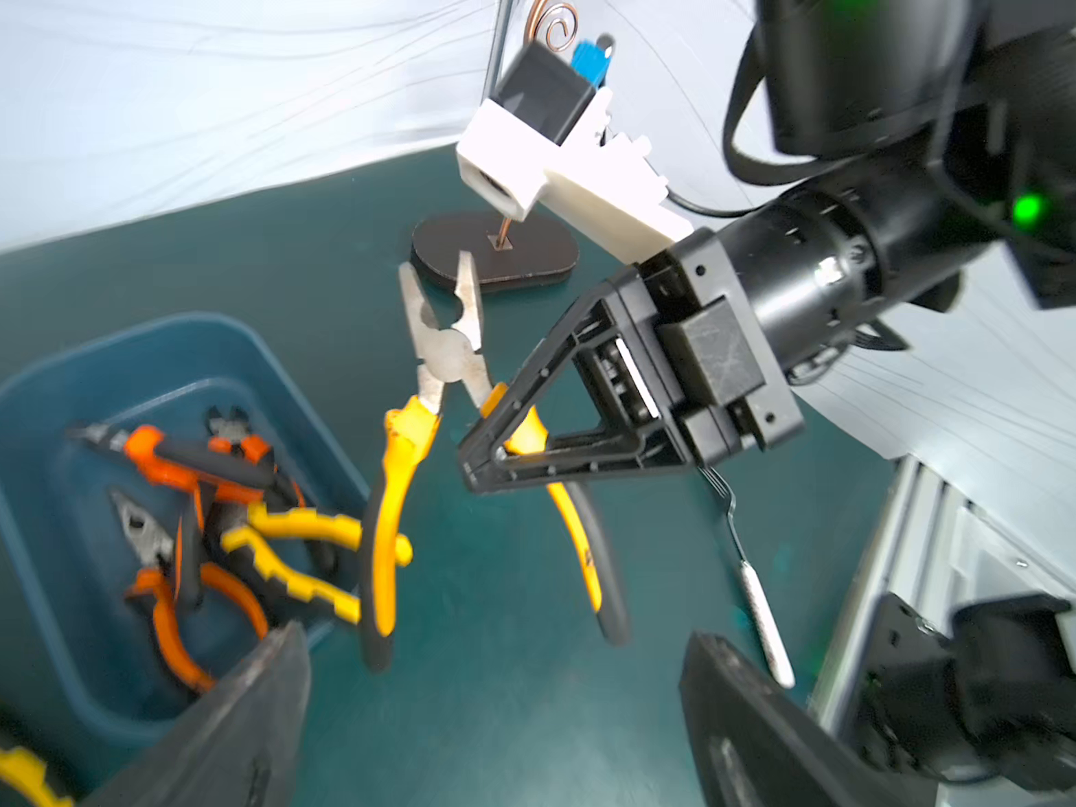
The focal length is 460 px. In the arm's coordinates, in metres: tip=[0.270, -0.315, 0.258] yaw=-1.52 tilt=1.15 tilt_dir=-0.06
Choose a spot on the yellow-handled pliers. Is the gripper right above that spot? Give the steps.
Yellow-handled pliers: at (448, 349)
Spot straight below the gripper: (403, 747)
Offset right in the image: about -0.013 m (measured in the arm's xy plane; from this camera angle, the point appears right of the landing spot)
Offset up in the image: about 0.107 m
Image right, in the arm's axes = (cos(yaw), sin(yaw)) = (cos(-1.52), sin(-1.52)) = (0.051, -0.999)
Image up, in the arm's axes = (-sin(yaw), cos(yaw)) = (0.999, 0.051)
Move = offset right * image right + offset up * image up = -0.013 * (0.051, -0.999) + 0.107 * (0.999, 0.051) = (0.106, 0.018) m
Goal = tip + move = (0.270, -0.315) + (0.106, 0.018) = (0.376, -0.297) m
Length of the move = sqrt(0.106^2 + 0.018^2) = 0.108 m
Lined up (within 0.02 m)? 0.108 >= 0.02, so no
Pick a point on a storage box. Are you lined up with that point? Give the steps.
Storage box: at (25, 399)
Spot straight below the gripper: (403, 747)
Offset right in the image: about -0.263 m
Offset up in the image: about 0.164 m
Image right, in the arm's axes = (cos(yaw), sin(yaw)) = (cos(-1.52), sin(-1.52)) = (0.051, -0.999)
Image up, in the arm's axes = (-sin(yaw), cos(yaw)) = (0.999, 0.051)
Move = offset right * image right + offset up * image up = -0.263 * (0.051, -0.999) + 0.164 * (0.999, 0.051) = (0.150, 0.271) m
Goal = tip + move = (0.270, -0.315) + (0.150, 0.271) = (0.420, -0.044) m
Length of the move = sqrt(0.150^2 + 0.271^2) = 0.310 m
Lined up (within 0.02 m)? 0.310 >= 0.02, so no
